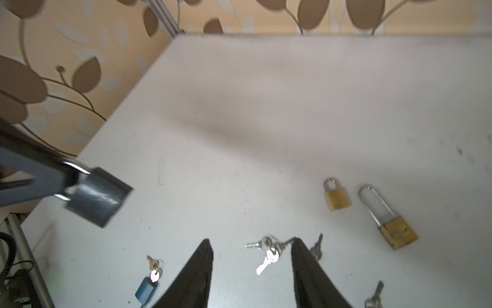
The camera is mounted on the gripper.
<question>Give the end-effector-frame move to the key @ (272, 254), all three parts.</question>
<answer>1.2 in right, 5.7 in down, 3.6 in forward</answer>
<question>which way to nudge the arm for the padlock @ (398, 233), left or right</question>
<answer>right</answer>
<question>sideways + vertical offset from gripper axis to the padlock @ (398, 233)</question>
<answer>6.8 in right, 3.4 in down</answer>
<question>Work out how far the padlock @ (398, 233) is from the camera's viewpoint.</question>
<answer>8.0 in</answer>
